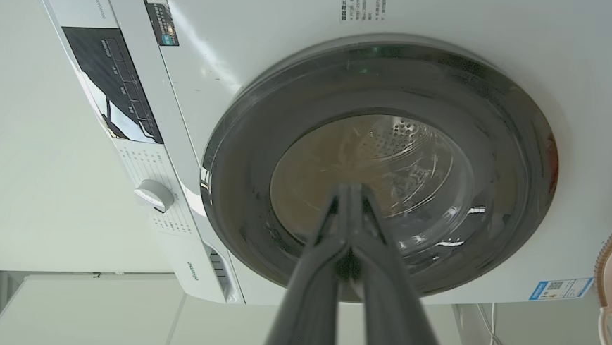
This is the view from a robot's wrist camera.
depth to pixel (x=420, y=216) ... 23.7 inches
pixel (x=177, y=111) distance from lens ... 18.1 inches
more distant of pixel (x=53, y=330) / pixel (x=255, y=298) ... pixel (x=53, y=330)
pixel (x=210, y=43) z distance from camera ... 15.6 inches
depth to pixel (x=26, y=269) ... 62.9 inches
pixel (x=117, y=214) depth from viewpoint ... 53.8 inches
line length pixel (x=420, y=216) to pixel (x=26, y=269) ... 69.0 inches
